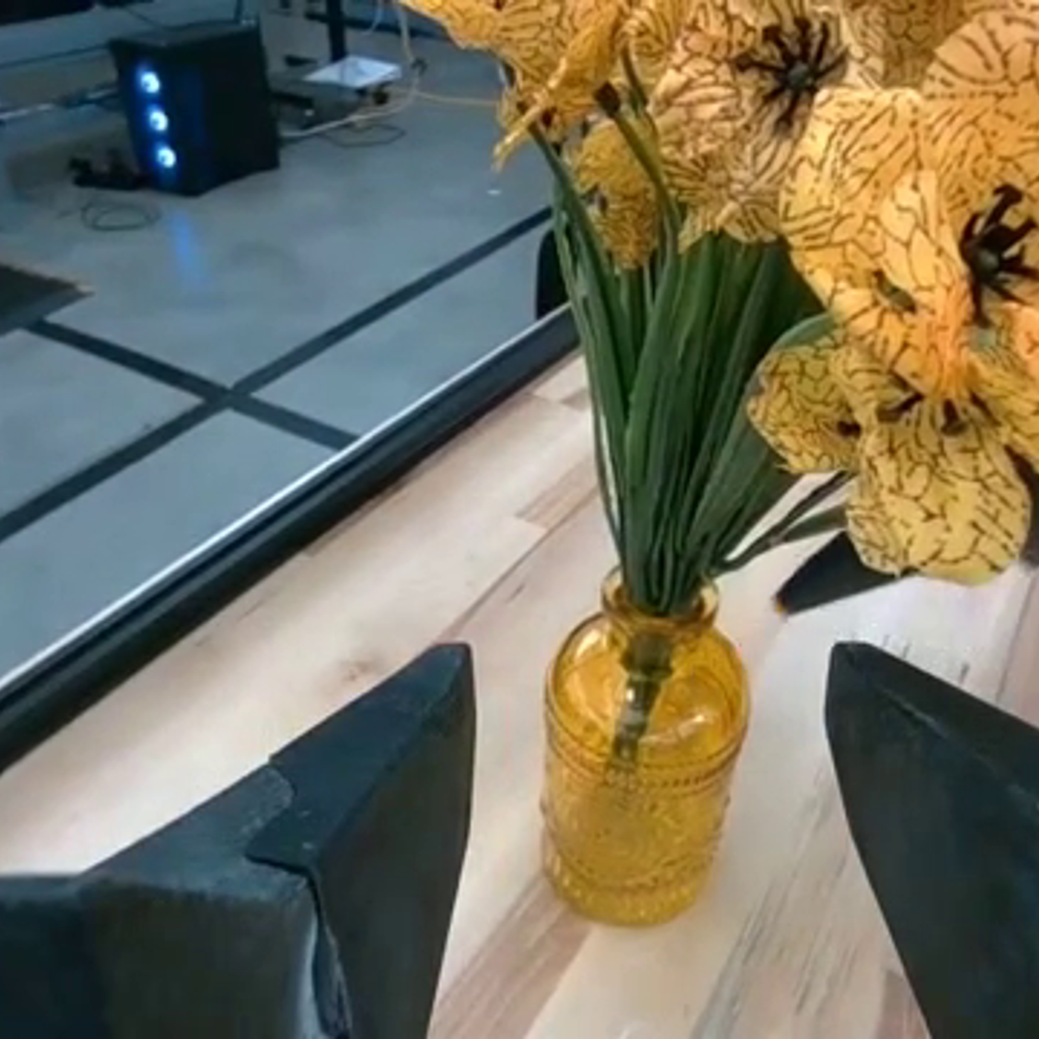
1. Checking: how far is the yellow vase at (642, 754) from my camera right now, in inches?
10.6 in
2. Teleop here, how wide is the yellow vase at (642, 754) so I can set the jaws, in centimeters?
5.7 cm
